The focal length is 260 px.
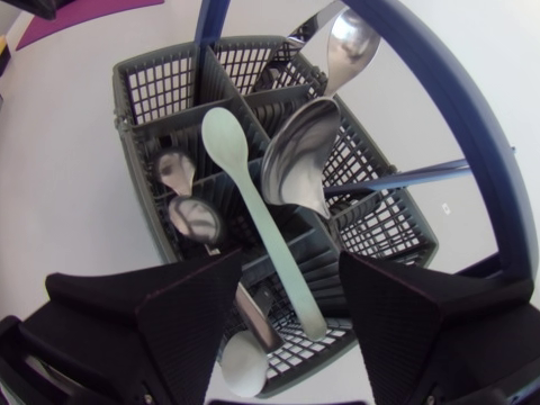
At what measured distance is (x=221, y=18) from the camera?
164 millimetres

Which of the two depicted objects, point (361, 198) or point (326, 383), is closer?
point (361, 198)

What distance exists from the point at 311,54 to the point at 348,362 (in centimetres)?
46.1

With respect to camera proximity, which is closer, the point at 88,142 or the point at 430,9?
the point at 88,142

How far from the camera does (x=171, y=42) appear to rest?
12.74 inches

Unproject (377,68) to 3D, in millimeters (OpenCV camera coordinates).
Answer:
(220, -281, 448)

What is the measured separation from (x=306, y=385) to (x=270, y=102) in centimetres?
25.2

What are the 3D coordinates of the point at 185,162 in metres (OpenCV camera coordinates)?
(-0.050, -0.023, 0.143)

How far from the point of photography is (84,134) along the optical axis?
0.762 feet

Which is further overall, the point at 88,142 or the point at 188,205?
the point at 88,142

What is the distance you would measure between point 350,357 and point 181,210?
21.7 centimetres

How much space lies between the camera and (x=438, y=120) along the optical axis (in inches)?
17.26

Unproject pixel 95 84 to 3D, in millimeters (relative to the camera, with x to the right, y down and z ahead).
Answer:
(-241, -152, 259)

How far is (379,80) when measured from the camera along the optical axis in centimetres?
42.8

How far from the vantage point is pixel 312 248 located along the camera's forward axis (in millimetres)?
150

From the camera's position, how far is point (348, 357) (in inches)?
8.44

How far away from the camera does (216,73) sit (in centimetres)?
17.1

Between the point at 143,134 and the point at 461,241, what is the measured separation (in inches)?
17.02

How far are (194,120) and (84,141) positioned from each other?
179 millimetres

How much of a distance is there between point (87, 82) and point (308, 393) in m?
0.450

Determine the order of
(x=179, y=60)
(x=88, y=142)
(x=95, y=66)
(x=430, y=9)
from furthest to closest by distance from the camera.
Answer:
(x=430, y=9)
(x=95, y=66)
(x=88, y=142)
(x=179, y=60)

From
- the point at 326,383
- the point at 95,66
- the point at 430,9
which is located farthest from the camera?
the point at 430,9

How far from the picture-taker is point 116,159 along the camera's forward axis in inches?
9.20
